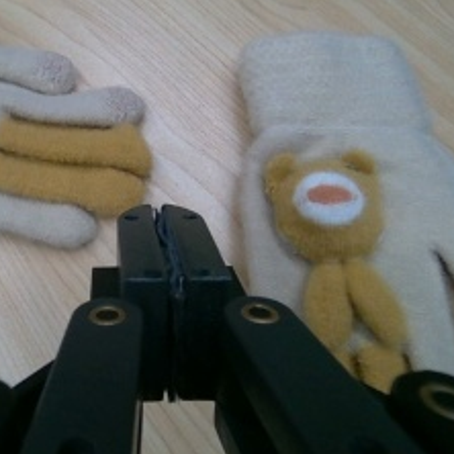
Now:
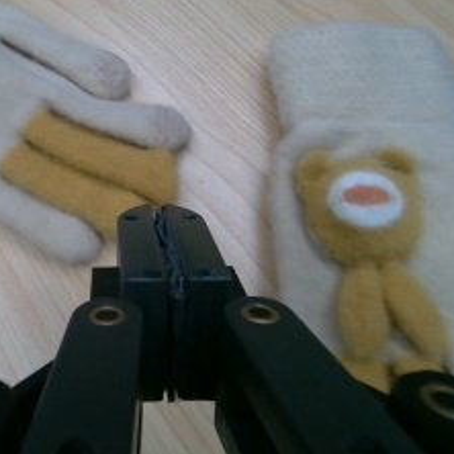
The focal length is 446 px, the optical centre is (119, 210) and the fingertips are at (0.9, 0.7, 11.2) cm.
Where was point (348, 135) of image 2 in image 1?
[314, 139]
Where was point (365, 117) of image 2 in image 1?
[329, 121]
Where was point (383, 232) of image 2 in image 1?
[345, 229]
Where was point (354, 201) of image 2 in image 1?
[318, 200]
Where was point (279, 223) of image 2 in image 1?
[249, 223]
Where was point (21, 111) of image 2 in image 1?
out of view
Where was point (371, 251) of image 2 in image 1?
[335, 247]
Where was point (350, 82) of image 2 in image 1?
[315, 88]
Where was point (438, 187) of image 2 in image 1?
[398, 186]
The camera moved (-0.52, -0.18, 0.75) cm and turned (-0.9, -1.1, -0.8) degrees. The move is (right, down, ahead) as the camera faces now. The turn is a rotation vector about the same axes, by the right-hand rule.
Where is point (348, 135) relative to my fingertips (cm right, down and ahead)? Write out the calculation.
Same point in image 1: (314, 139)
Lens distortion: small
With the camera's turn undone = (314, 139) rotated by (0.9, 1.1, 0.8) degrees = (326, 134)
Parallax in x = 326 − 348 = -22 px
Pixels from centre = 326 − 119 = 207 px
Depth = (focal length × move right − pixels from centre × move ahead) / parallax = (446 × (-0.52) − 207 × 0.75) / (-22) = (-231.92 − 155.25) / (-22) = -387.17 / (-22) = 17.6 cm
Right of the camera = (x − centre x) × depth / focal length = (348 − 119) × 17.6 / 446 = 9.0 cm
Down from the camera = (y − centre y) × depth / focal length = (135 − 210) × 17.6 / 446 = -3.0 cm
Offset = (right, down, depth) − fingertips = (9.0, -3.0, 17.6) − (0.9, 0.7, 11.2) = (8.1, -3.7, 6.4) cm
Between the fingers? no
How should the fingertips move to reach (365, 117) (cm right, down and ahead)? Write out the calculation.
Same point in image 1: (329, 121)
Lens distortion: small
With the camera's turn undone = (329, 121) rotated by (0.9, 1.1, 0.8) degrees = (342, 116)
Parallax in x = 342 − 365 = -23 px
Pixels from centre = 342 − 119 = 223 px
Depth = (focal length × move right − pixels from centre × move ahead) / parallax = (446 × (-0.52) − 223 × 0.75) / (-23) = (-231.92 − 167.25) / (-23) = -399.17 / (-23) = 17.4 cm
Right of the camera = (x − centre x) × depth / focal length = (365 − 119) × 17.4 / 446 = 9.6 cm
Down from the camera = (y − centre y) × depth / focal length = (117 − 210) × 17.4 / 446 = -3.6 cm
Offset = (right, down, depth) − fingertips = (9.6, -3.6, 17.4) − (0.9, 0.7, 11.2) = (8.7, -4.3, 6.2) cm
Between the fingers? no
